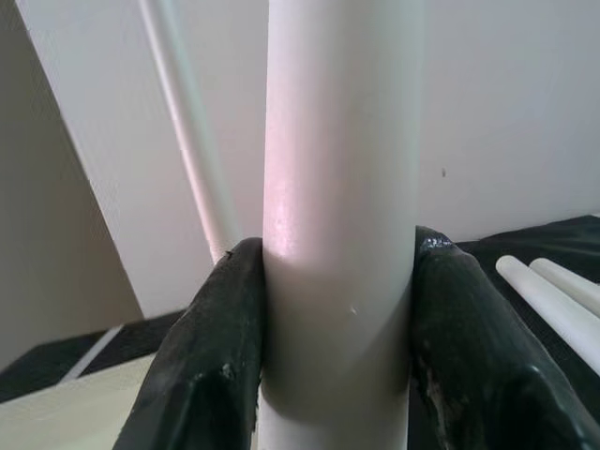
Checking: how far is pixel (362, 293) from my camera right now, in cm?
I'd estimate 6.9 centimeters.
camera to pixel (333, 322) distance pls
(Unit: cm)
Depth: 7.0 centimeters.
Estimate the distance between the camera and pixel (406, 412). (Unit: cm)
That's 8.2 centimeters.
